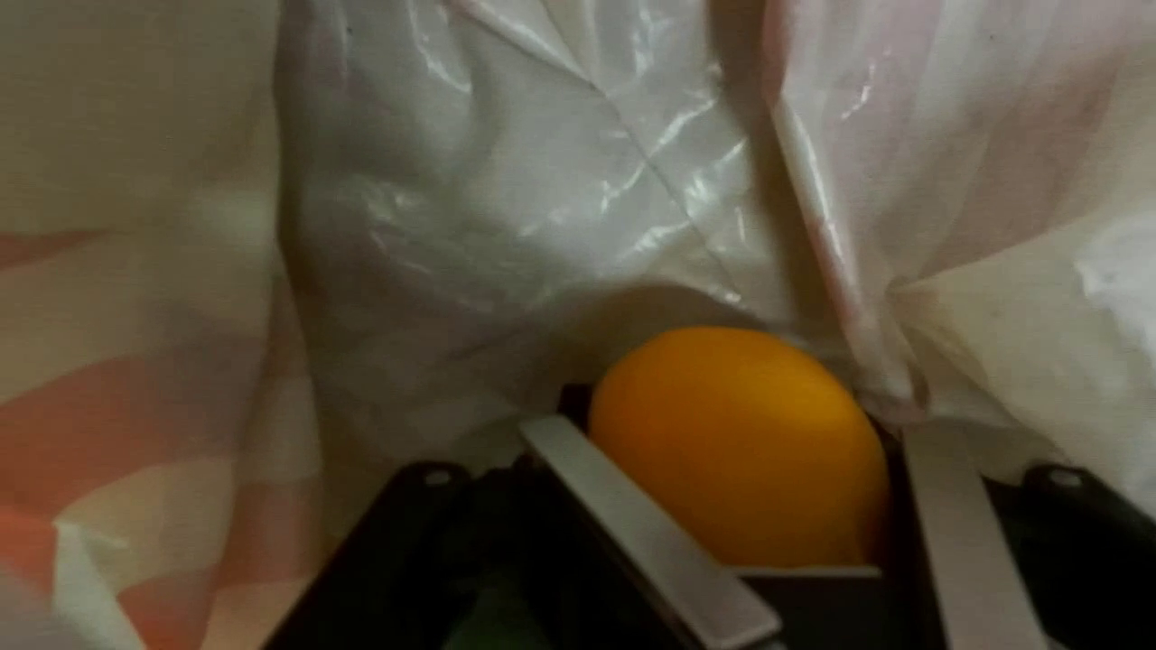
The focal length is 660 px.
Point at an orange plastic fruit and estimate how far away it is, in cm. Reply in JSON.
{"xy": [728, 422], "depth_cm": 12.0}
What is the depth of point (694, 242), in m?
0.15
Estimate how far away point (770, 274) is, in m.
0.15
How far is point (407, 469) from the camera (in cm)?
11.3
